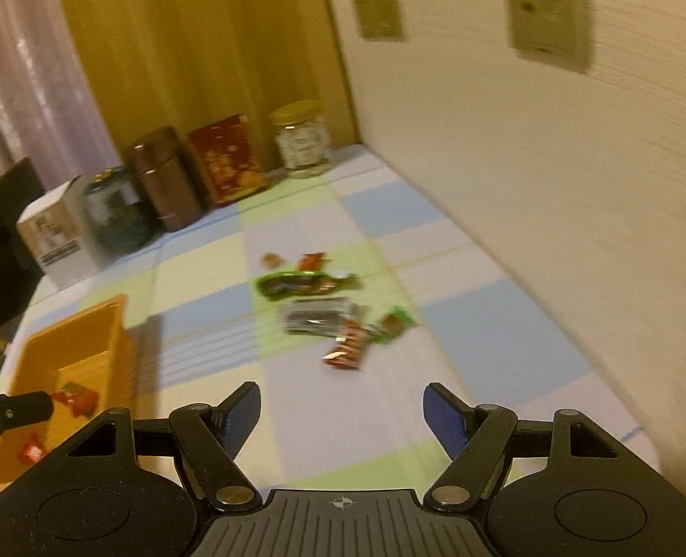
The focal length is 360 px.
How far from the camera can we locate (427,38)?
1.196ft

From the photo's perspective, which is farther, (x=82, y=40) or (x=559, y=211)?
(x=82, y=40)

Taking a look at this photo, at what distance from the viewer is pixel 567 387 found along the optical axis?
27.5cm

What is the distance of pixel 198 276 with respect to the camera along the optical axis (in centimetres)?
53.6

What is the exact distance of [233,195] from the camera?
0.686m

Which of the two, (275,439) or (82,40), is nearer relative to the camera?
(275,439)

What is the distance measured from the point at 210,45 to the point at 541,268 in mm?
683

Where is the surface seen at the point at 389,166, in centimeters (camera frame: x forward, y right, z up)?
(68.4, 8.9, 21.7)

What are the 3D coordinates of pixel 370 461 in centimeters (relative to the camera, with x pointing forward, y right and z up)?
(27.3, 2.3, -14.9)

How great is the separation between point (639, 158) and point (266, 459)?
377 mm

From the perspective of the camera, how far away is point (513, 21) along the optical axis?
22.4cm

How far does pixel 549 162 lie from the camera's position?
0.271m

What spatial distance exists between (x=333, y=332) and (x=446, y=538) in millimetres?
337

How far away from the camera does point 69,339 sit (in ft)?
1.398

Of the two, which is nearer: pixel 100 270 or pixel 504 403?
pixel 504 403

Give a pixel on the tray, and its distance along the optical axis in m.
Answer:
(73,335), 0.427 m

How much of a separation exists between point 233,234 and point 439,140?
36.6 cm

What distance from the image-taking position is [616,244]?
0.225 metres
